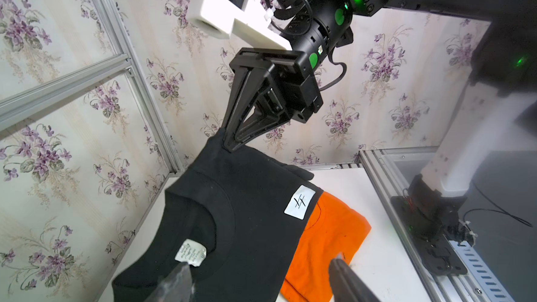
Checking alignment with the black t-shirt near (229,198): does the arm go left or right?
Left.
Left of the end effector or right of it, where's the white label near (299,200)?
Right.
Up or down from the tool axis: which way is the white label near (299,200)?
Down.
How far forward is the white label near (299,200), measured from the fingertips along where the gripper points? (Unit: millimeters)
About 118 mm.
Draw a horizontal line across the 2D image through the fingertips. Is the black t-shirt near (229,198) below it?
No.
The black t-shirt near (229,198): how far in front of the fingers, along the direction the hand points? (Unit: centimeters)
About 8.8 cm.
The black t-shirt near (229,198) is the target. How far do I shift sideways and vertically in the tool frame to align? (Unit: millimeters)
32 mm left / 32 mm down.
